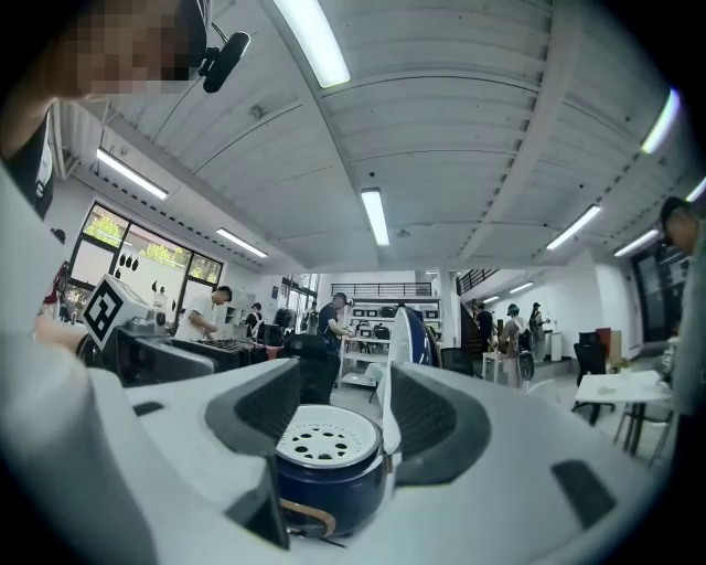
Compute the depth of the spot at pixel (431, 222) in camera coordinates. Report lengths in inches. Approximately 92.0 inches.
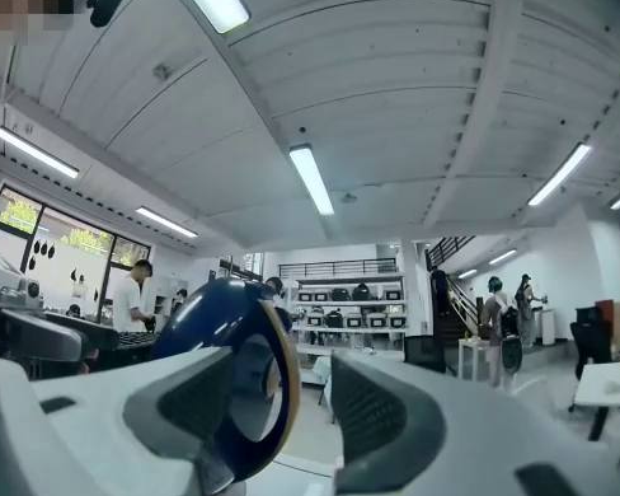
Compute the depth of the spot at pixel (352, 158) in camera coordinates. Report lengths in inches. Approximately 79.1 inches.
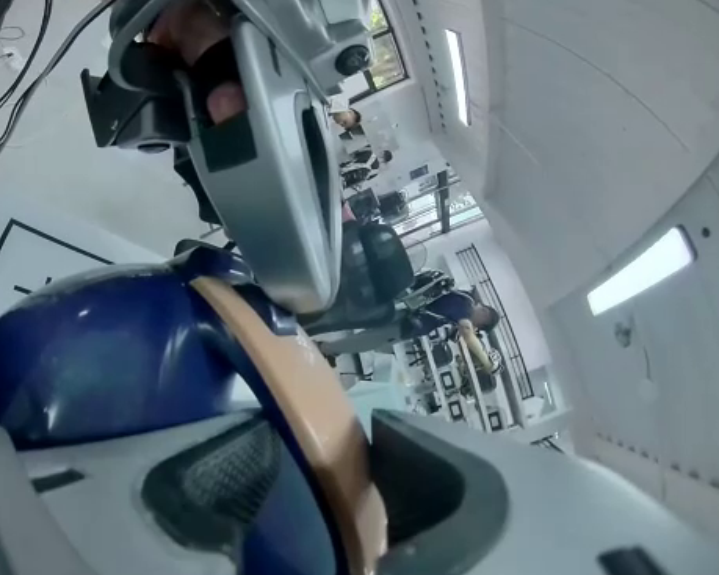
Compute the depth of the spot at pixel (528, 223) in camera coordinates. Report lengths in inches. Approximately 103.2 inches.
